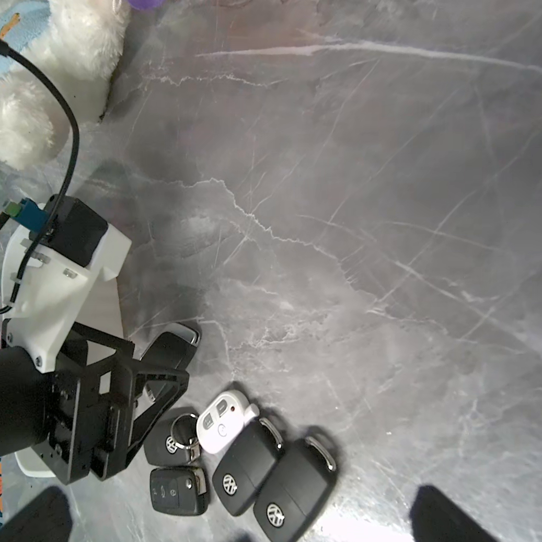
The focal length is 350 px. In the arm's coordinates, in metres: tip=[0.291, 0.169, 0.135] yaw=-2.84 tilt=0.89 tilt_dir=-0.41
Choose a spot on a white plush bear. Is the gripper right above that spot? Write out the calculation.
White plush bear: at (66, 33)
Spot straight below the gripper: (390, 422)
Offset right in the picture: about -0.219 m
Offset up in the picture: about 0.272 m
Picture right, in the arm's axes = (cos(yaw), sin(yaw)) = (cos(-2.84), sin(-2.84)) = (-0.955, -0.297)
Picture up, in the arm's axes = (-sin(yaw), cos(yaw)) = (0.297, -0.955)
Move = offset right * picture right + offset up * picture up = -0.219 * (-0.955, -0.297) + 0.272 * (0.297, -0.955) = (0.290, -0.195) m
Goal = tip + move = (0.291, 0.169) + (0.290, -0.195) = (0.581, -0.026) m
Distance to move = sqrt(0.290^2 + (-0.195)^2) = 0.349 m
Lined up (within 0.02 m)? 0.349 >= 0.02, so no
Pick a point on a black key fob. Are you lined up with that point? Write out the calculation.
Black key fob: at (299, 484)
Spot straight below the gripper: (390, 422)
Offset right in the picture: about -0.047 m
Offset up in the picture: about -0.040 m
Picture right, in the arm's axes = (cos(yaw), sin(yaw)) = (cos(-2.84), sin(-2.84)) = (-0.955, -0.297)
Picture up, in the arm's axes = (-sin(yaw), cos(yaw)) = (0.297, -0.955)
Move = offset right * picture right + offset up * picture up = -0.047 * (-0.955, -0.297) + (-0.040) * (0.297, -0.955) = (0.033, 0.052) m
Goal = tip + move = (0.291, 0.169) + (0.033, 0.052) = (0.324, 0.221) m
Distance to move = sqrt(0.033^2 + 0.052^2) = 0.062 m
Lined up (within 0.02 m)? 0.062 >= 0.02, so no
